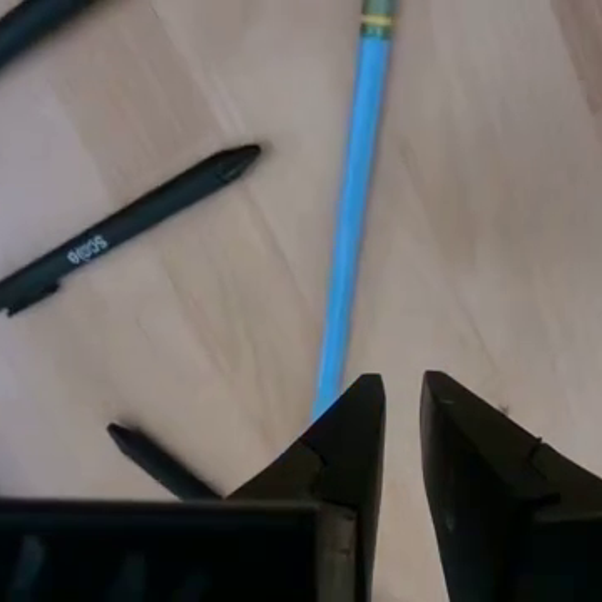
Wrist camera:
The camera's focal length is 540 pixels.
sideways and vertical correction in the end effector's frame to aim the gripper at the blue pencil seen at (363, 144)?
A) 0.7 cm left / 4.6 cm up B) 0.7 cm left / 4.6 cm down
A
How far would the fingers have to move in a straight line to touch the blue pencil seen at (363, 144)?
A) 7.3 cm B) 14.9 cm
A
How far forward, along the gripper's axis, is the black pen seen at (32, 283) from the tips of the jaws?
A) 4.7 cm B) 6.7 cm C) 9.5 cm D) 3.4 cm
C
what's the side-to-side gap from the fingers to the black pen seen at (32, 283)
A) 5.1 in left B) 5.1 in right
A
